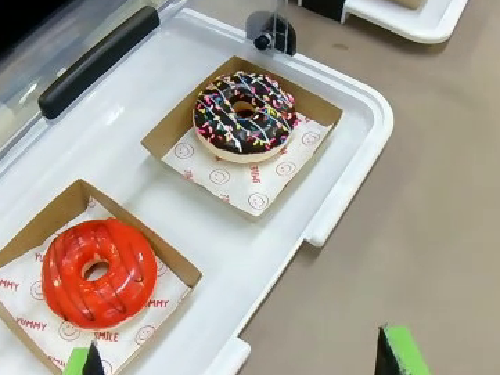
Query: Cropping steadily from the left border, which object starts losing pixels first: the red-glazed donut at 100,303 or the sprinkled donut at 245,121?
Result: The red-glazed donut
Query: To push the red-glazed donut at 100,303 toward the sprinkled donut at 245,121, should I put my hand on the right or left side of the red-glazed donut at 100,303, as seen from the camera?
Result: Left
